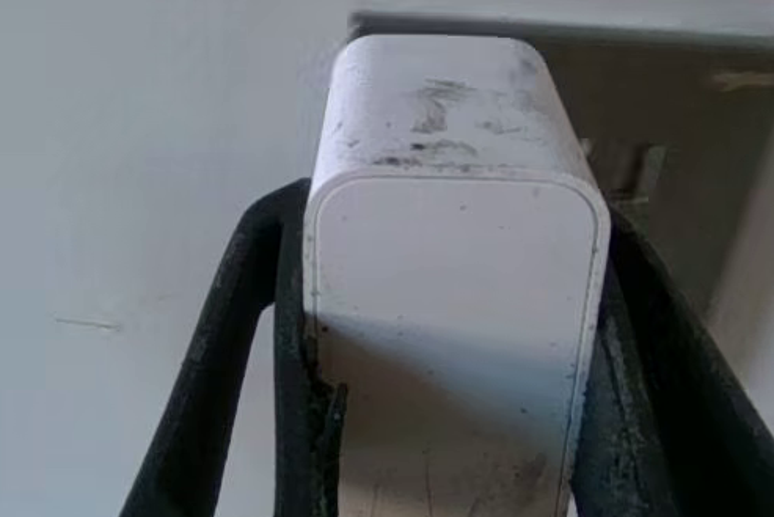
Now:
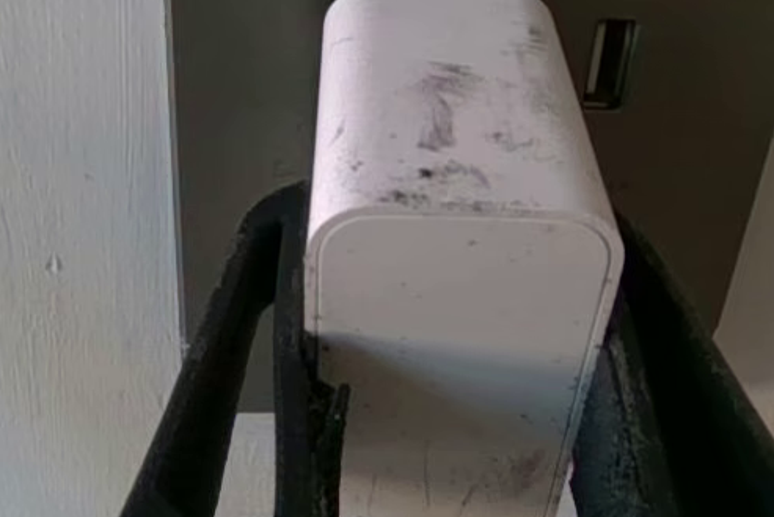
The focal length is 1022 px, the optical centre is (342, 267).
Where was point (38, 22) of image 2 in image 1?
[241, 126]
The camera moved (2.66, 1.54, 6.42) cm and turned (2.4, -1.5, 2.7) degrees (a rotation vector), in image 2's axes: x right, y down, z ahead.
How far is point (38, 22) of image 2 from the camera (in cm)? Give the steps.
Same point in image 1: (241, 126)
Lens distortion: small
Without the rotation = (241, 126) rotated by (-2.4, 1.5, -2.7) degrees = (263, 174)
Shift in x = 263 - 38 = 225 px
Pixels from centre = 263 - 342 = -79 px
Depth = (focal length * move right - pixels from centre * move ahead) / shift = (1022 * 2.66 - (-79) * 6.42) / 225 = (2718.52 - (-507.18)) / 225 = 3225.7 / 225 = 14.3 cm
